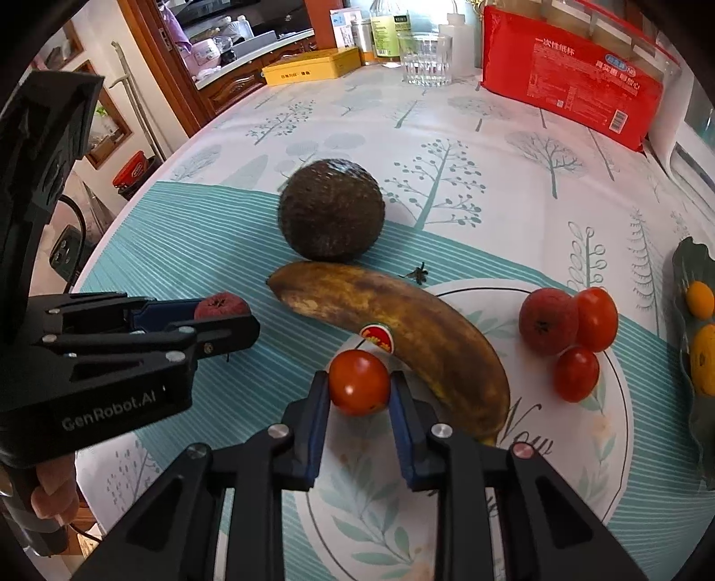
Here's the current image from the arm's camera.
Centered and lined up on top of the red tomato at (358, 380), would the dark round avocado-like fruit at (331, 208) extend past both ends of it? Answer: Yes
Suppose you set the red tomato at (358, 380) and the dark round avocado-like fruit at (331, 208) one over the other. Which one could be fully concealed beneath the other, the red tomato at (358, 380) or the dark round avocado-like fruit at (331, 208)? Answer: The red tomato
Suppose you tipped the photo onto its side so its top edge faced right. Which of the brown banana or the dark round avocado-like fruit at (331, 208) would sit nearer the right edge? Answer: The dark round avocado-like fruit
